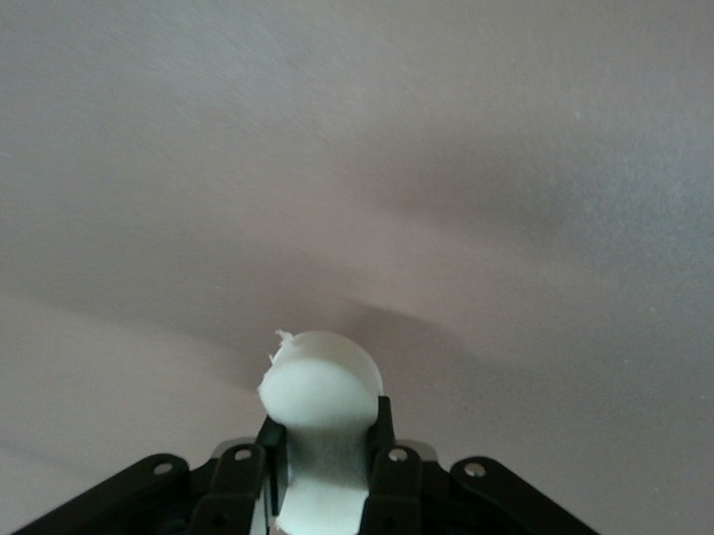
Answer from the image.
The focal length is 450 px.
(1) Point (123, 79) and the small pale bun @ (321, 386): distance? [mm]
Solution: 141 mm.
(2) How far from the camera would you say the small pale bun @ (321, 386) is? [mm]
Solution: 135 mm.
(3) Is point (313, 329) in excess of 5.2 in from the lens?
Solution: Yep.
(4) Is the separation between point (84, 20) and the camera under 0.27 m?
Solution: Yep.
